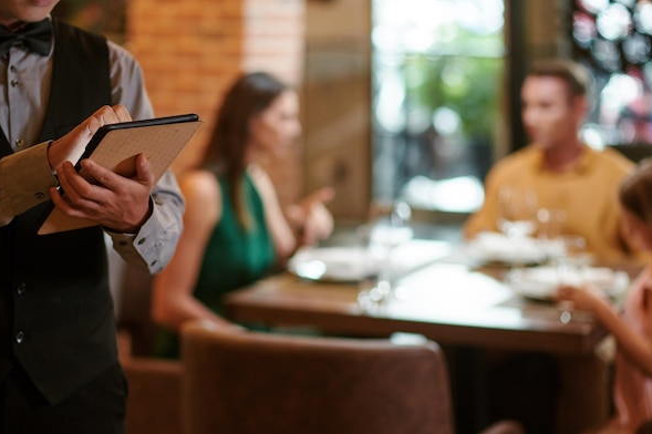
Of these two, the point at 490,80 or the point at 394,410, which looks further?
the point at 490,80

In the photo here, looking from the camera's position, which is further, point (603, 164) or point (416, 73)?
point (416, 73)

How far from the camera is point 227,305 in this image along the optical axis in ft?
9.64

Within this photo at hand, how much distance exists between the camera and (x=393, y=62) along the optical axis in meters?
5.69

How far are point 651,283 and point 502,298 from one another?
597 mm

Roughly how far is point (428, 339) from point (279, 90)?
969 millimetres

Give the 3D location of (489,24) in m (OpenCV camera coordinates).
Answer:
(0.87, -1.02, 5.43)

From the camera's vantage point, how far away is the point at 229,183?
3234mm

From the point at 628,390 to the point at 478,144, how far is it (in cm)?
320

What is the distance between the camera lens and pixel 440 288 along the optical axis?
3113 mm

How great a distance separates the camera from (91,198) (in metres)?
1.22

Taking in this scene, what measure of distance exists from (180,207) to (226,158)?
171 cm

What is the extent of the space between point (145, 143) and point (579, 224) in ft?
9.76

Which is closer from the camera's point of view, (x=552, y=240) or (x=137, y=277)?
(x=552, y=240)

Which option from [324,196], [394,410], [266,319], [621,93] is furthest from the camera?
[621,93]

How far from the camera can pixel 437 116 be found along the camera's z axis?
5682 mm

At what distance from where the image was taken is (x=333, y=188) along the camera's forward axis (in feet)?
18.8

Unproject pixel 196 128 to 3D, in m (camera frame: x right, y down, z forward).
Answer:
(-0.16, -0.11, 1.27)

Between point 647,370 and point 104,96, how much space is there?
1.54 meters

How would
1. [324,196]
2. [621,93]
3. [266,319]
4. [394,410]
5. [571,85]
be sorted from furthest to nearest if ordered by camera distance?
[621,93], [571,85], [324,196], [266,319], [394,410]

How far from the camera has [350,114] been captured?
5694 mm

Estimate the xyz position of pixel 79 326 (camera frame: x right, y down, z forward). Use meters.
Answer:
(-0.35, 0.16, 1.45)

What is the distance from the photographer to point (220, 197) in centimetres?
318
